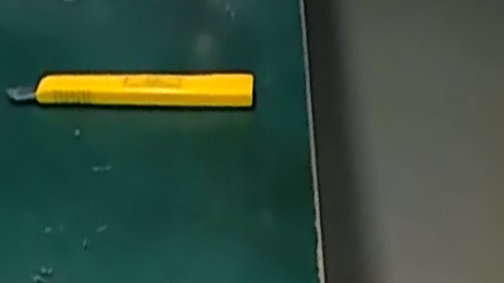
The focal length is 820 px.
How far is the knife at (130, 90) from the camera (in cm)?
44.5
